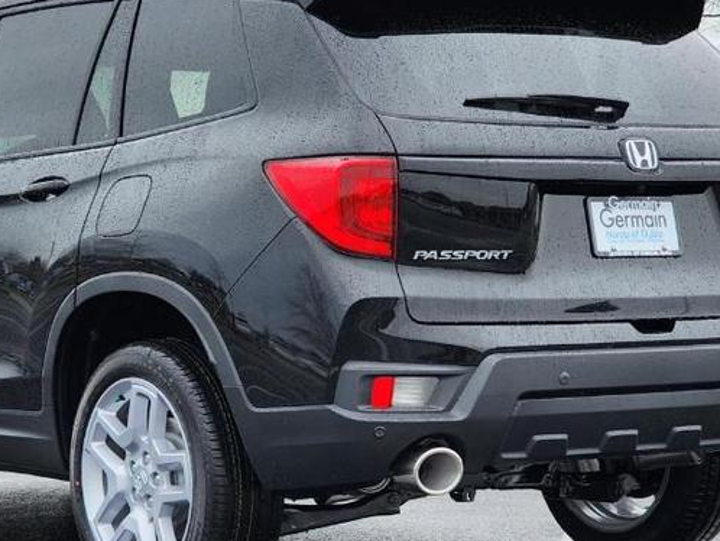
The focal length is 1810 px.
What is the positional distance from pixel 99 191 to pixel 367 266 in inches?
42.4

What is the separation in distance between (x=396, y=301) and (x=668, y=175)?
892mm

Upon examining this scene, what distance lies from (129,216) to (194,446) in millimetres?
686

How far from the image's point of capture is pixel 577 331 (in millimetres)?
4639

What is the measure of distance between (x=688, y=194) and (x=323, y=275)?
3.61ft

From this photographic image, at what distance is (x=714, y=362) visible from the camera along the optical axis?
15.8 ft

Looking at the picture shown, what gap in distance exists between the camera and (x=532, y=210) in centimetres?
466

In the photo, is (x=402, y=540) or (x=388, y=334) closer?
(x=388, y=334)

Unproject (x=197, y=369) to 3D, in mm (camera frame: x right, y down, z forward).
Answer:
(-450, 274, 4988)

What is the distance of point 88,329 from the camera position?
212 inches

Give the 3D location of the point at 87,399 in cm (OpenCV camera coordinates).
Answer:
(-80, 38, 524)

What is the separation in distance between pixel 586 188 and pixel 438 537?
2333 millimetres

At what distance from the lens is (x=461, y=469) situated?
4.54 metres

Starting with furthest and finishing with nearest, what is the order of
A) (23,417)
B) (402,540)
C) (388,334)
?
1. (402,540)
2. (23,417)
3. (388,334)

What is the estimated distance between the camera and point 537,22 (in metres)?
5.02

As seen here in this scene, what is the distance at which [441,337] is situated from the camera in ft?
14.8

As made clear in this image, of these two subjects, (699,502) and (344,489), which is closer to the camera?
(344,489)

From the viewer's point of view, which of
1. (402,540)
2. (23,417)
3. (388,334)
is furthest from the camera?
(402,540)

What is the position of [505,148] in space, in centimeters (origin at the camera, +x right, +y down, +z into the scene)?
(37, -31, 467)

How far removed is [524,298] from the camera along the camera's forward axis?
4.60 m

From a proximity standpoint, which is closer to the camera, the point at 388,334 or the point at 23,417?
the point at 388,334

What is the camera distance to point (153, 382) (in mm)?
5019

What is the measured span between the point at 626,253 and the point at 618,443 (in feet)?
1.64
